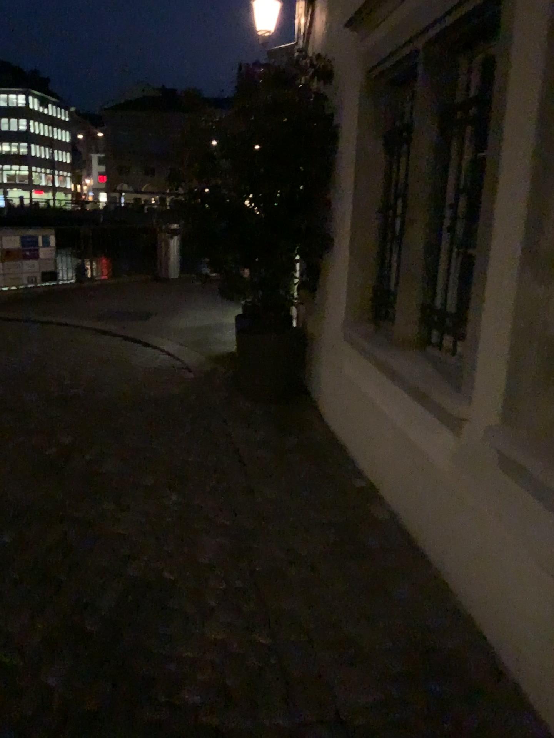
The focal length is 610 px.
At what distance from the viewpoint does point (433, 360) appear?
8.96ft

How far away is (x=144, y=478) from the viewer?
10.6 ft

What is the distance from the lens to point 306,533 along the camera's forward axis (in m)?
2.73

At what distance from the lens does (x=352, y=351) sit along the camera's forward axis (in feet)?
12.0

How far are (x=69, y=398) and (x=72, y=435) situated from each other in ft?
2.90

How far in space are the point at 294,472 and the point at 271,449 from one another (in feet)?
1.23

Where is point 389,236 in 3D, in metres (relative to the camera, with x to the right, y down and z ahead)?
(0.64, -0.70, 3.47)

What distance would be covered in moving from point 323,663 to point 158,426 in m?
2.42

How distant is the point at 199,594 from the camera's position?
7.34 feet

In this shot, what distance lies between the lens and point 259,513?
9.57 feet

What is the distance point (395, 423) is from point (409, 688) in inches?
50.6

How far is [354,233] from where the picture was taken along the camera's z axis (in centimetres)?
394

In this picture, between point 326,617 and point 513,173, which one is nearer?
point 513,173

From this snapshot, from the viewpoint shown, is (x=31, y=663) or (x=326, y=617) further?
(x=326, y=617)

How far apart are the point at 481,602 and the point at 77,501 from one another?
1.86 metres

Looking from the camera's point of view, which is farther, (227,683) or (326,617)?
(326,617)

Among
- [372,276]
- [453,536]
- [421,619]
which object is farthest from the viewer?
[372,276]

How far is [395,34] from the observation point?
3.01 metres

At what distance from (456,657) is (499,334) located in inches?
40.3

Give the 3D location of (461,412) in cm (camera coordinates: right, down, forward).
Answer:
(67, 19, 222)

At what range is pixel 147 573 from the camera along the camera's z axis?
2346 millimetres

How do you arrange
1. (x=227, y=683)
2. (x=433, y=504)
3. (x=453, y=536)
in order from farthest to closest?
(x=433, y=504) > (x=453, y=536) > (x=227, y=683)

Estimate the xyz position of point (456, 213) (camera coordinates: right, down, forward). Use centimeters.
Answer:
(75, -62, 256)
